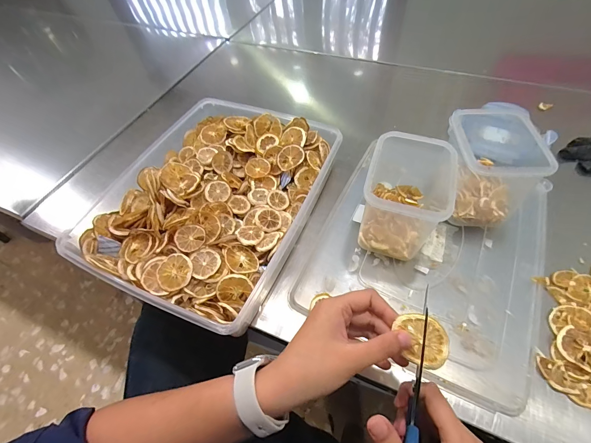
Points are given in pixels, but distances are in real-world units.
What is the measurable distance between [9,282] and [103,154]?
107.2 cm

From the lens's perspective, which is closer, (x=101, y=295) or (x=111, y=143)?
(x=111, y=143)

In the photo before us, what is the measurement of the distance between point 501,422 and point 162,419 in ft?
1.090

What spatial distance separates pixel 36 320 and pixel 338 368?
1416mm

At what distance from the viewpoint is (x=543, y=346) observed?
1.105ft

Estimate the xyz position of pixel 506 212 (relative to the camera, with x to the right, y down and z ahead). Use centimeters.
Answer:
(29.1, -1.3, 40.6)

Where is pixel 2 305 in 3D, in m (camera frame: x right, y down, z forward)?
(-1.163, 0.333, 1.171)

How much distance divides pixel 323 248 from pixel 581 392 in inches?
12.54

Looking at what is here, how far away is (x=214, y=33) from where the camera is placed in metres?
1.001

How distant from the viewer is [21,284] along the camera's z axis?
1.223 meters

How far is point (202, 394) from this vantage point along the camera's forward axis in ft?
0.880

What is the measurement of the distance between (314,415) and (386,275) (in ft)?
2.462

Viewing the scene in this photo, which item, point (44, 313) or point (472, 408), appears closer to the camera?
point (472, 408)

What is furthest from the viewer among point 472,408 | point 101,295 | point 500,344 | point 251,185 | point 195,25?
point 101,295

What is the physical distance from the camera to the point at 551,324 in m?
0.349

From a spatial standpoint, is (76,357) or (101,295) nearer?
(76,357)

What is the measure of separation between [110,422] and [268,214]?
286 millimetres

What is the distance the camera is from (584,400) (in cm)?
30.7

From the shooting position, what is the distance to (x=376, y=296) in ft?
0.916

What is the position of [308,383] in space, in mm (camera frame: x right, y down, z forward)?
(11, 133, 242)

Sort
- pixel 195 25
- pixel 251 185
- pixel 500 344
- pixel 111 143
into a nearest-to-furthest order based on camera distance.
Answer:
pixel 500 344, pixel 251 185, pixel 111 143, pixel 195 25

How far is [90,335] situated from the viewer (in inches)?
43.11

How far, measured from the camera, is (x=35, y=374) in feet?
3.376
